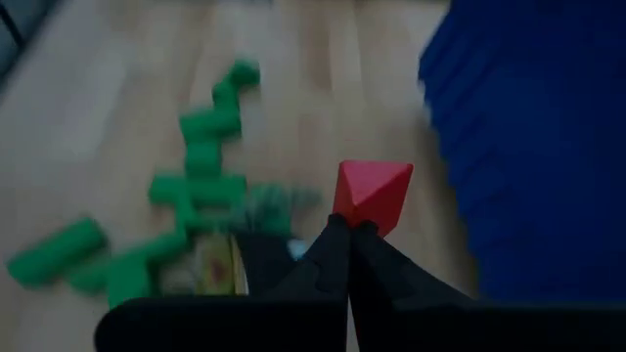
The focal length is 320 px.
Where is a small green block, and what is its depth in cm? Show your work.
Pixel: (207, 123)
Edges: (181, 128), (240, 119)
Apparent size = √((240 − 181)² + (128 − 119)²) = 60 px
Actual size ≈ 6.1 cm
Depth = focal length × actual size / apparent size = 320 × 6.1 / 60 = 32.5 cm
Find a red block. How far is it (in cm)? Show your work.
Pixel: (373, 181)
Edges: (336, 184), (403, 202)
Apparent size = √((403 − 336)² + (202 − 184)²) = 69 px
Actual size ≈ 2.5 cm
Depth = focal length × actual size / apparent size = 320 × 2.5 / 69 = 11.6 cm
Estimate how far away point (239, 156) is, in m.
0.347
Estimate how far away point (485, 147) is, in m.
0.240
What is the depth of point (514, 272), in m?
0.213
